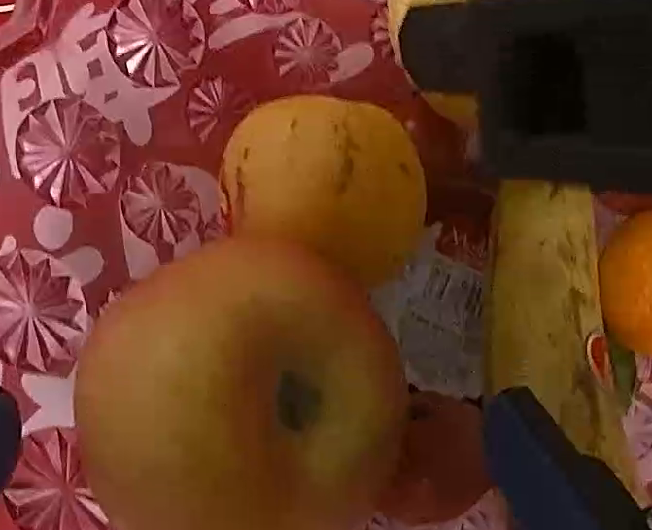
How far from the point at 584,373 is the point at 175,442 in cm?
9.7

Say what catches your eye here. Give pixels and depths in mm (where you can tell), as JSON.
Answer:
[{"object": "pink cut-glass fruit bowl", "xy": [73, 154]}, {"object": "yellow-red apple", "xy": [237, 408], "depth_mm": 89}, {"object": "banana", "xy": [548, 309], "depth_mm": 142}, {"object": "yellow fruit", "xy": [328, 184], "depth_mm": 128}]

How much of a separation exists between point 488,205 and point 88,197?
0.397 ft

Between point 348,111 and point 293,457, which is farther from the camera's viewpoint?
point 348,111

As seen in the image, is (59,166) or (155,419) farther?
(59,166)

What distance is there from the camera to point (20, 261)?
127 mm

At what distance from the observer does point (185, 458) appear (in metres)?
0.09

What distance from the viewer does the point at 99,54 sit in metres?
0.15

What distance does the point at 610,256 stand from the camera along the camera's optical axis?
15.1cm

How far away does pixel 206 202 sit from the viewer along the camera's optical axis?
0.566ft

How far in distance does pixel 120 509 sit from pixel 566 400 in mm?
99

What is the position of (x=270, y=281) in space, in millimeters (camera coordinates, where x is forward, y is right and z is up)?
(101, -9, -3)

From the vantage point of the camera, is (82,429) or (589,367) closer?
(82,429)

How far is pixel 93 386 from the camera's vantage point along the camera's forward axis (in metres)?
0.09

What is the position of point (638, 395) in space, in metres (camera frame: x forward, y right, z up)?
(0.163, 0.097, -0.041)

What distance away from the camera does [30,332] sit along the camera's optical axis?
12.5 centimetres

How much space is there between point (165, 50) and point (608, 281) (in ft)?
0.46

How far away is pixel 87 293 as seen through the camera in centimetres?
14.1
